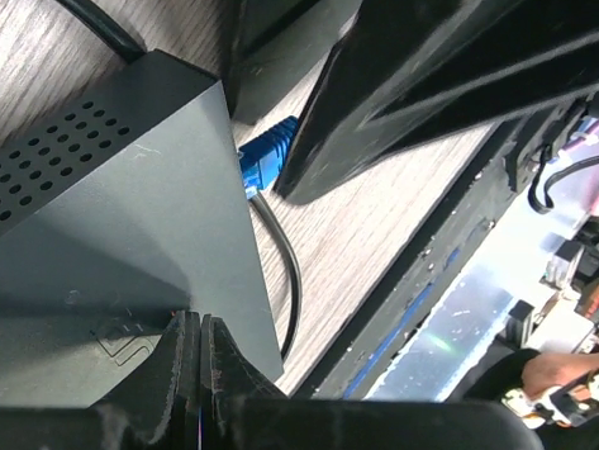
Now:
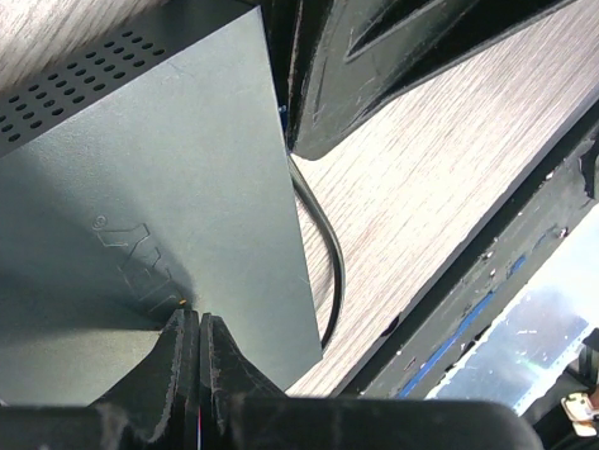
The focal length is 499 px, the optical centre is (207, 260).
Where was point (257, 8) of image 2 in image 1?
[219, 81]
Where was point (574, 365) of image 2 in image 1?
[502, 334]
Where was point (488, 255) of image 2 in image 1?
[426, 252]
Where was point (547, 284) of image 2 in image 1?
[478, 269]
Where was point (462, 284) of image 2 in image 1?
[404, 280]
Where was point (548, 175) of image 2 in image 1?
[477, 175]
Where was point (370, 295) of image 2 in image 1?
[322, 304]
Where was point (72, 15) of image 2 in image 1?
[30, 91]
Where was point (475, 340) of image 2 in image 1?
[417, 327]
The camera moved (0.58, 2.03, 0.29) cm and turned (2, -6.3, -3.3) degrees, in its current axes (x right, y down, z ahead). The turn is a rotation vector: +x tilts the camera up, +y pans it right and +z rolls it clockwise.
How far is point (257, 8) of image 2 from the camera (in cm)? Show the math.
Match in image 1: (219, 81)
Lens distortion: small
Without the rotation = (219, 81) rotated by (-2, 6.3, 3.3) degrees = (284, 101)
Parallax in y = 101 - 8 = 93 px
Pixels from centre = 101 - 260 = -159 px
Depth = (focal length * move down - pixels from centre * move ahead) / parallax = (499 * 2.03 - (-159) * 0.29) / 93 = (1012.97 - (-46.11)) / 93 = 1059.08 / 93 = 11.4 cm
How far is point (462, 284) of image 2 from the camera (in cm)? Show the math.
Match in image 1: (404, 280)
Lens distortion: small
Without the rotation = (404, 280) rotated by (-2, 6.3, 3.3) degrees = (469, 313)
Parallax in y = 313 - 284 = 29 px
Pixels from centre = 313 - 260 = 53 px
Depth = (focal length * move down - pixels from centre * move ahead) / parallax = (499 * 2.03 - 53 * 0.29) / 29 = (1012.97 - 15.37) / 29 = 997.6 / 29 = 34.4 cm
